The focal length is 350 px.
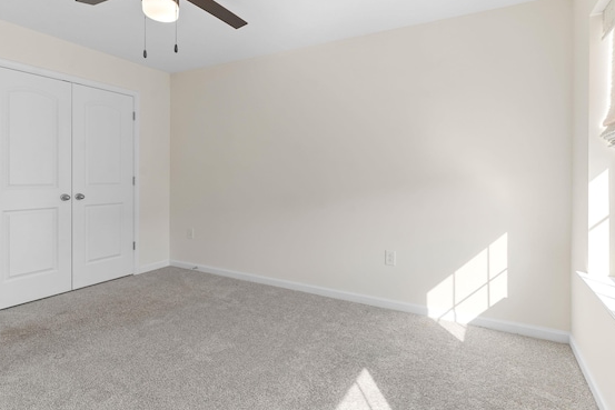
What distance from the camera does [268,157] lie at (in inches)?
148

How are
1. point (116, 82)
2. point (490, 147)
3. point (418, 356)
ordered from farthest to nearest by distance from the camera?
point (116, 82)
point (490, 147)
point (418, 356)

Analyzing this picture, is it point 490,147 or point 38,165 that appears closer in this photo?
point 490,147

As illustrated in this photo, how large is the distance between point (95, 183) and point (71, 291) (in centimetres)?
112

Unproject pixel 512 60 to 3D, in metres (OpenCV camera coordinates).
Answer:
(1.51, -1.06, 2.59)

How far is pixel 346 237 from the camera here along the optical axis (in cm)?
335

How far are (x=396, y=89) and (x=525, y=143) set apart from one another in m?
1.09

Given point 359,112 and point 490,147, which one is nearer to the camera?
point 490,147

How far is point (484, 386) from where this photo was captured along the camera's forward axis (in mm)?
1938

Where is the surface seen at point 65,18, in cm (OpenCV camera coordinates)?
(-202, -155, 293)

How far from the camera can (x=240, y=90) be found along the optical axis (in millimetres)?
3915

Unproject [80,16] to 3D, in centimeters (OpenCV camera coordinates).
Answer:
(-186, -155, 289)

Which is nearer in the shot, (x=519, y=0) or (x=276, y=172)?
(x=519, y=0)

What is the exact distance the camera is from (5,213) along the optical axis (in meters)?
3.07

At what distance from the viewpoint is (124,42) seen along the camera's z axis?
3.42m

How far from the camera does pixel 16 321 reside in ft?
9.22

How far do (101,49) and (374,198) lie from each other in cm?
315

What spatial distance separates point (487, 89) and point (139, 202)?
3.79 meters

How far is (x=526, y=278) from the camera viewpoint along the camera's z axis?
2.60 m

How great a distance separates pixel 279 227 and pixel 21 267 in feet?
7.79

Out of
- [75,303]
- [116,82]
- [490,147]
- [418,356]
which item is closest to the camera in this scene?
[418,356]

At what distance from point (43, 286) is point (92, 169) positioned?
122 cm

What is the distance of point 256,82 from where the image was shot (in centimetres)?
380
